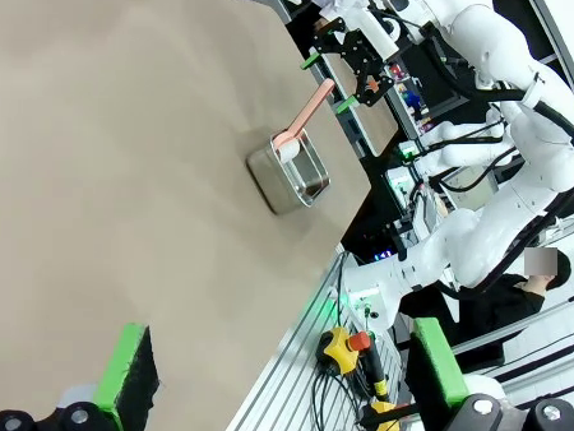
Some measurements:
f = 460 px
what depth is the spot at (290, 158) at -> 77.4 cm
From where this photo was taken, how far away is the spot at (185, 198)? -> 54.0 cm
How far is the spot at (454, 105) from where the picture was taken? -> 473.8 cm
Compute the depth of the spot at (237, 251) in camera coordinates. -> 58.9 cm
